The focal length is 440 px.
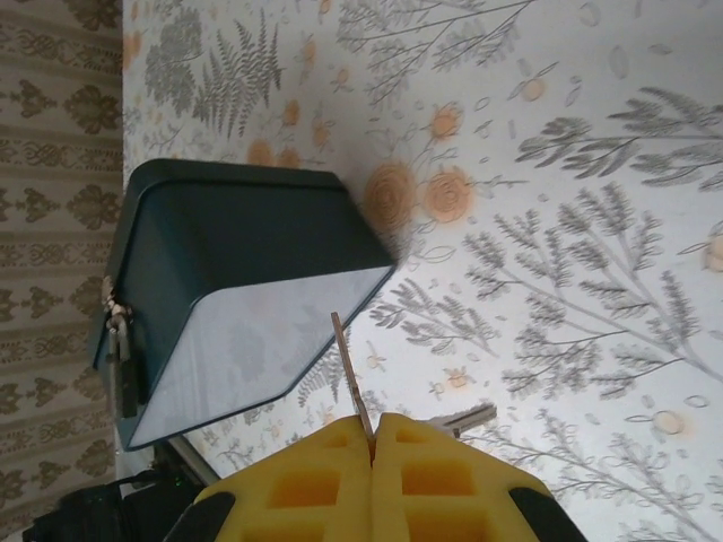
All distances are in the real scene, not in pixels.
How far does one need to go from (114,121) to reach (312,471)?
0.742m

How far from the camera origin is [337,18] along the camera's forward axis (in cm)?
28.4

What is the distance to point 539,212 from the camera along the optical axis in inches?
7.84

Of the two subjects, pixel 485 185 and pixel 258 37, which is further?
pixel 258 37

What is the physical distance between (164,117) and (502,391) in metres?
0.467

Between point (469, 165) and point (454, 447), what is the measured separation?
6.82 inches

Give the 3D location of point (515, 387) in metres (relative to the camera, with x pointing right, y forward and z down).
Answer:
(0.073, 0.213, 0.057)

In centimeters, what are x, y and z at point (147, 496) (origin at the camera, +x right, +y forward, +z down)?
(-23.1, 46.4, 24.0)

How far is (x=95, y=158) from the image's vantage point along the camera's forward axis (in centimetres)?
65.3

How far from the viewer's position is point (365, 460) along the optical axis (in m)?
0.072

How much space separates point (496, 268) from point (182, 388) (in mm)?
176

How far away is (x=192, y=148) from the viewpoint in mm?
449

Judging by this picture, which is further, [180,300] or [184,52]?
[184,52]

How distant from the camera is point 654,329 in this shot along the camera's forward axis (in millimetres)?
170

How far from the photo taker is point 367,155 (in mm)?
273

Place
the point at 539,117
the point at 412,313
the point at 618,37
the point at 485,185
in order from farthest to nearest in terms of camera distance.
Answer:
the point at 412,313 > the point at 485,185 > the point at 539,117 > the point at 618,37

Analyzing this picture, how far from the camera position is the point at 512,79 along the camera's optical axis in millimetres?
203
